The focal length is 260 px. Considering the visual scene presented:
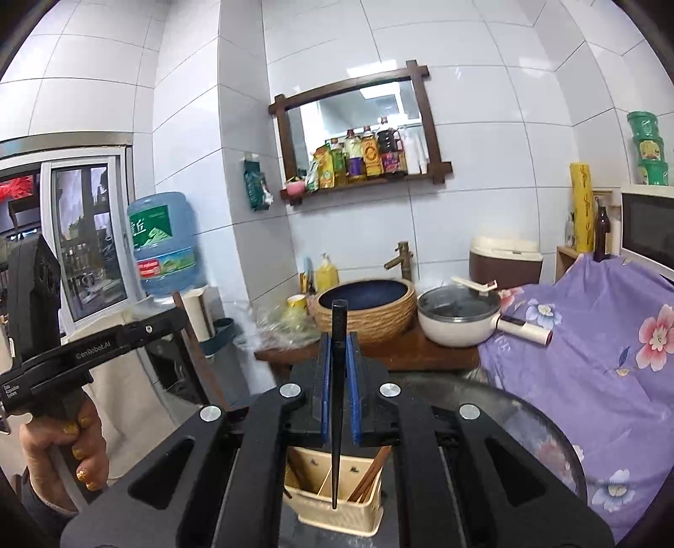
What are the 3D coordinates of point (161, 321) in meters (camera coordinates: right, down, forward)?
(-0.132, 0.037, 0.163)

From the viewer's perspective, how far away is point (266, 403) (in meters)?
0.071

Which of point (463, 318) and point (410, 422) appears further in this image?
point (463, 318)

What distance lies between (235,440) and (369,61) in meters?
1.363

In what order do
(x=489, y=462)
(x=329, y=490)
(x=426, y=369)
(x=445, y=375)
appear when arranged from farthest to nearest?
(x=426, y=369), (x=445, y=375), (x=329, y=490), (x=489, y=462)

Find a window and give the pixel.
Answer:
(91, 240)

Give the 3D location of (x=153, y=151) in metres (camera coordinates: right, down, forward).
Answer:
(-0.918, -0.611, 0.960)

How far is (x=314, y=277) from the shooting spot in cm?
127.2

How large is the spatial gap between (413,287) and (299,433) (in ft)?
2.955

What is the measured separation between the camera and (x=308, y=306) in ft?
3.719

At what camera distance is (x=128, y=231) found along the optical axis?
89.9 cm

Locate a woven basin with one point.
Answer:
[367,306]

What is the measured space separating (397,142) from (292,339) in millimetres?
861

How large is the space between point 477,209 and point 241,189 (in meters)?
0.974

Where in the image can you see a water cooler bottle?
[162,245]

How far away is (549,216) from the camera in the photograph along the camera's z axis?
843mm

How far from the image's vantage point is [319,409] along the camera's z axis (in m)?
0.072

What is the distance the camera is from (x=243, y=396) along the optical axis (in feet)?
3.494

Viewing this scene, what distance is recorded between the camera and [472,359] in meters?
0.662

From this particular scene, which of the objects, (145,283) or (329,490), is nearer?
(329,490)
